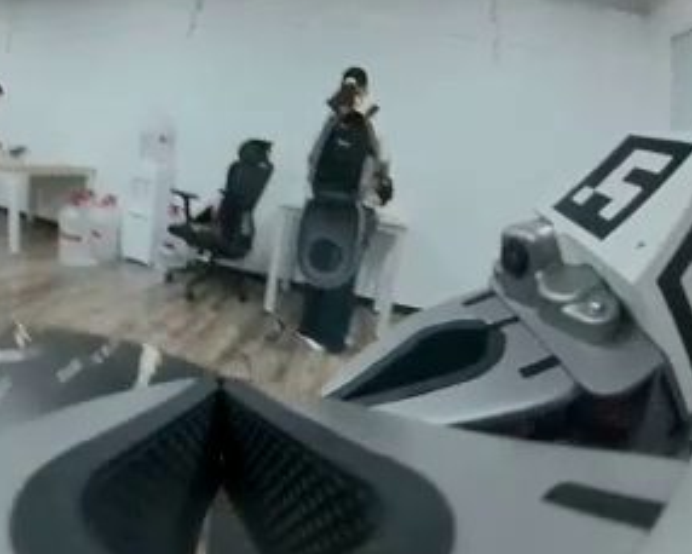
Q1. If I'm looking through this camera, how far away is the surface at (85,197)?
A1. Its depth is about 94.7 inches.

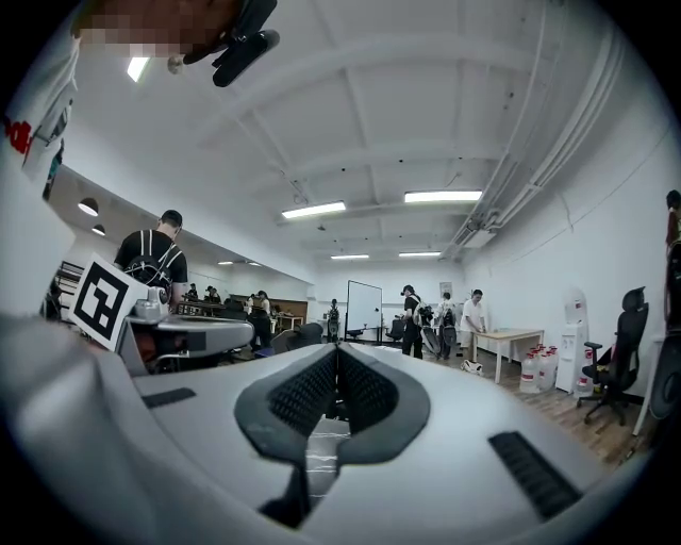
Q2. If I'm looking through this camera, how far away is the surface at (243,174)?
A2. Its depth is about 107.4 inches.

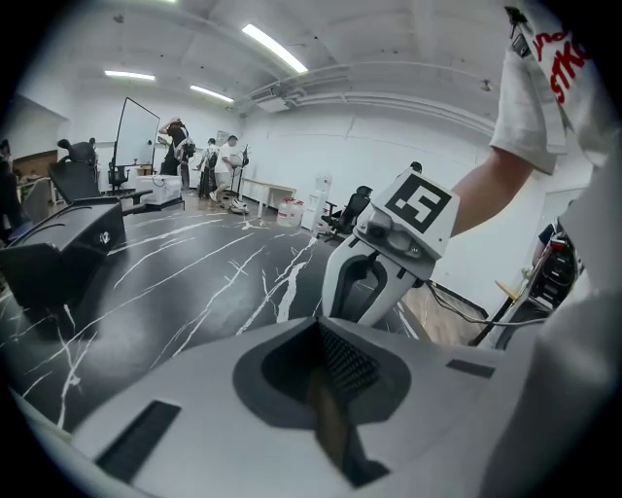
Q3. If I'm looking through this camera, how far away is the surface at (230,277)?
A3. Its depth is about 8.4 inches.

